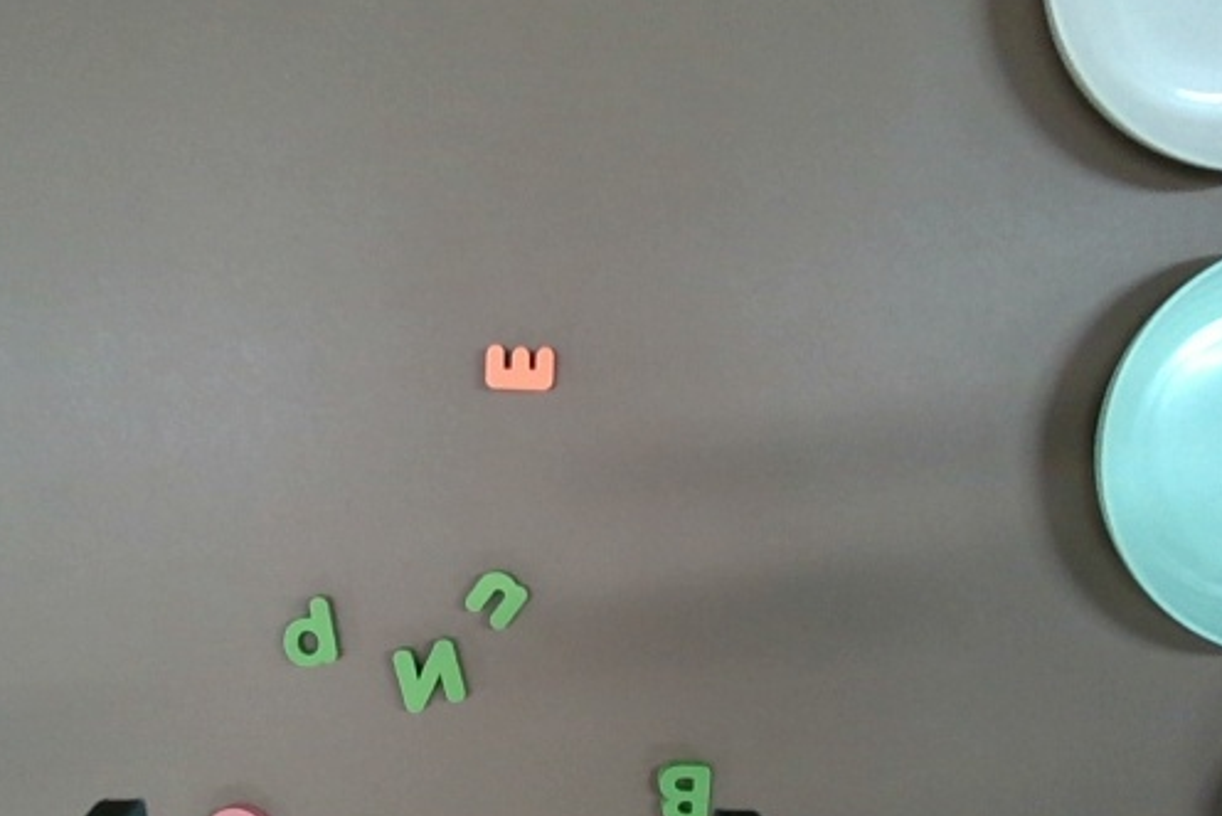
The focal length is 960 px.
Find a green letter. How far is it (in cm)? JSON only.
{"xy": [442, 669], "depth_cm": 46.2}
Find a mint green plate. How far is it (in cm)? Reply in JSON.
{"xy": [1186, 415], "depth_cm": 46.1}
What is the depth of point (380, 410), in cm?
45.8
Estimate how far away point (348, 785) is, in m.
0.472
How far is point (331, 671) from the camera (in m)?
0.468
